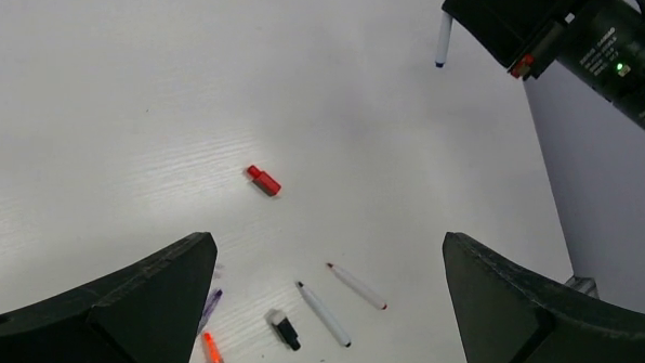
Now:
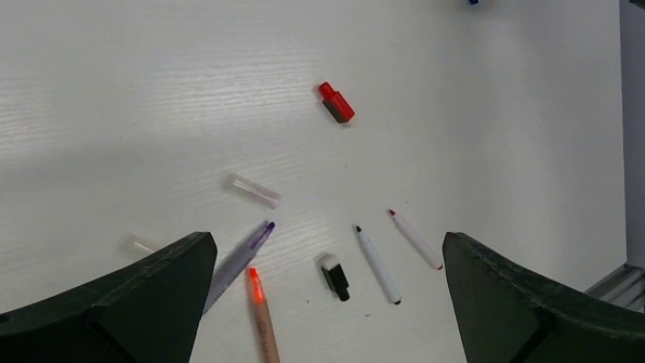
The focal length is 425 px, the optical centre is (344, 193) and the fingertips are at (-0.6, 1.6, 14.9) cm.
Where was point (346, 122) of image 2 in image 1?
[275, 195]
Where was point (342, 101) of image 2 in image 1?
[268, 178]
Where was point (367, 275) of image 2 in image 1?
[315, 324]
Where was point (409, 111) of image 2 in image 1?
[332, 176]
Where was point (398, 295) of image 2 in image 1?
[348, 338]
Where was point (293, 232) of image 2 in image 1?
[241, 295]
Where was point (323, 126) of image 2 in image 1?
[255, 201]
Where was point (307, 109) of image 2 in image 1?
[240, 190]
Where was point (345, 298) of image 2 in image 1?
[297, 347]
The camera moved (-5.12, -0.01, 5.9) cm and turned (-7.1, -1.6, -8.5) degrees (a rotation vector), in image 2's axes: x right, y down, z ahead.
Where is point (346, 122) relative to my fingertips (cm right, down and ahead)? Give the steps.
Match in image 1: (275, 195)
Lens distortion: small
Corrected for the turn = (275, 195) rotated by (7.1, 1.6, 8.5) degrees = (291, 133)
Disparity in x = 291 − 346 = -55 px
Pixels from centre = 291 − 344 = -53 px
Depth = (focal length × move right − pixels from centre × move ahead) / disparity = (425 × (-5.12) − (-53) × 5.9) / (-55) = (-2176 − (-312.7)) / (-55) = -1863.3 / (-55) = 33.9 cm
Right of the camera = (x − centre x) × depth / focal length = (346 − 344) × 33.9 / 425 = 0.2 cm
Down from the camera = (y − centre y) × depth / focal length = (122 − 193) × 33.9 / 425 = -5.7 cm
Offset = (right, down, depth) − fingertips = (0.2, -5.7, 33.9) − (-0.6, 1.6, 14.9) = (0.8, -7.3, 19.0) cm
Between the fingers? no
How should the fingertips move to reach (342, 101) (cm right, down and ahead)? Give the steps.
Match in image 1: (268, 178)
Lens distortion: small
Corrected for the turn = (268, 178) rotated by (7.1, 1.6, 8.5) degrees = (286, 115)
Disparity in x = 286 − 342 = -56 px
Pixels from centre = 286 − 344 = -58 px
Depth = (focal length × move right − pixels from centre × move ahead) / disparity = (425 × (-5.12) − (-58) × 5.9) / (-56) = (-2176 − (-342.2)) / (-56) = -1833.8 / (-56) = 32.7 cm
Right of the camera = (x − centre x) × depth / focal length = (342 − 344) × 32.7 / 425 = -0.2 cm
Down from the camera = (y − centre y) × depth / focal length = (101 − 193) × 32.7 / 425 = -7.1 cm
Offset = (right, down, depth) − fingertips = (-0.2, -7.1, 32.7) − (-0.6, 1.6, 14.9) = (0.4, -8.7, 17.8) cm
Between the fingers? no
